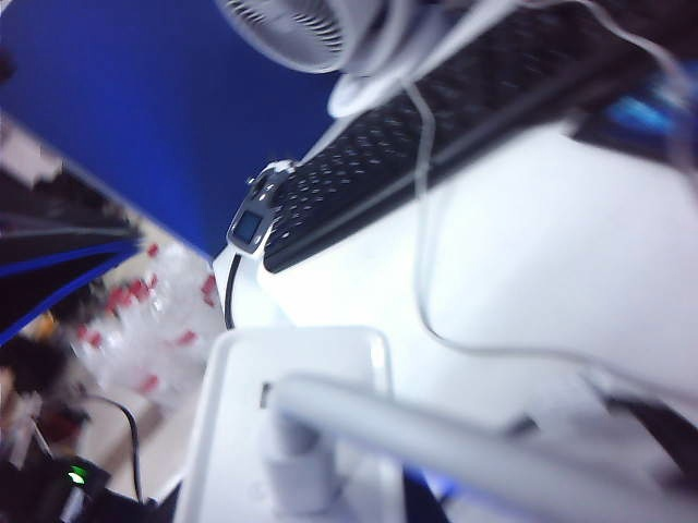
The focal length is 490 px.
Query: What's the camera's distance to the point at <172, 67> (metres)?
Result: About 0.689 metres.
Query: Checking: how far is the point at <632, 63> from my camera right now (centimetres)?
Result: About 30.7 centimetres.
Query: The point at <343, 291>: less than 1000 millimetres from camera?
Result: Yes.
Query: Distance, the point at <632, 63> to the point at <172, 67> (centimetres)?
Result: About 58.8 centimetres.
